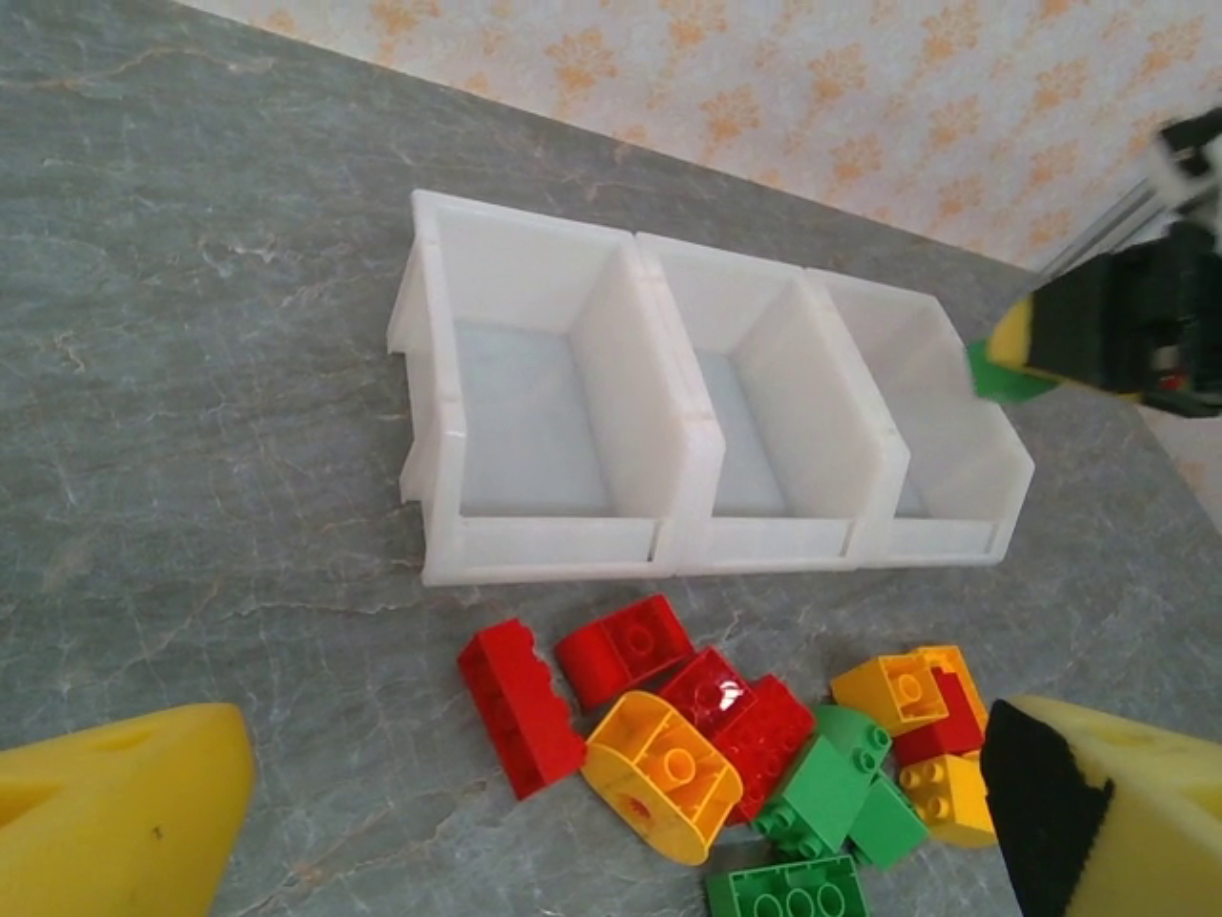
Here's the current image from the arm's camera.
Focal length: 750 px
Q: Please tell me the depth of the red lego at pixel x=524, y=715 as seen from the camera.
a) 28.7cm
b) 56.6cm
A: a
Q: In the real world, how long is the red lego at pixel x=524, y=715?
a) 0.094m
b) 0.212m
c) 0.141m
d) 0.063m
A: d
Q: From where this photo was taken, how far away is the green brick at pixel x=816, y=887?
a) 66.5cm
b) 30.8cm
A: b
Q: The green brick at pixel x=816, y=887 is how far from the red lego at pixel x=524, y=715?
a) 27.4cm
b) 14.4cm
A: b
